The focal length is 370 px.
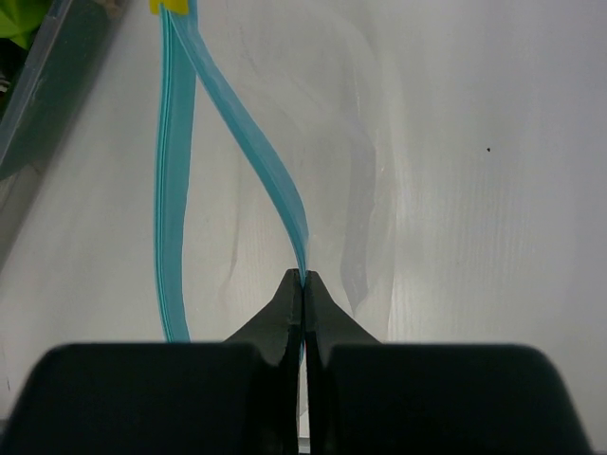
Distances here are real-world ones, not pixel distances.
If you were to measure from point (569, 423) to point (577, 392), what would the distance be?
0.373 m

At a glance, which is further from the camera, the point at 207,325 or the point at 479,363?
the point at 207,325

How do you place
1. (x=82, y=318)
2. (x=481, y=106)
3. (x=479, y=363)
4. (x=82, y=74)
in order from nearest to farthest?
(x=479, y=363)
(x=481, y=106)
(x=82, y=74)
(x=82, y=318)

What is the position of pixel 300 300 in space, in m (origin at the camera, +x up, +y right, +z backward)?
(-0.020, -0.002, -0.111)

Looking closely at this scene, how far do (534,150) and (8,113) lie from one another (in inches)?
14.84

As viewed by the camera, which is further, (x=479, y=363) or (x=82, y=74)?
(x=82, y=74)

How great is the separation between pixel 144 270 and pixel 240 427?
351 mm

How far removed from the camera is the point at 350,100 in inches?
11.64

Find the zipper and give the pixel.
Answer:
[256, 142]

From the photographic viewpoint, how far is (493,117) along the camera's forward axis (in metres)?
0.283

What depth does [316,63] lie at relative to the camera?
294mm

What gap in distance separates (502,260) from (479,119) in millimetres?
114

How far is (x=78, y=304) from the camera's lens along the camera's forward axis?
14.46 inches

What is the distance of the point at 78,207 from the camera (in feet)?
1.138

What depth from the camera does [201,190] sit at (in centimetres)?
32.7

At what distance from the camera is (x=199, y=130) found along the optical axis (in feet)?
1.041

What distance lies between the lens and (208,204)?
0.329 metres

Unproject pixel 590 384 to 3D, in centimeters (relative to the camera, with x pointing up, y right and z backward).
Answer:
(-13.0, 24.0, -31.1)
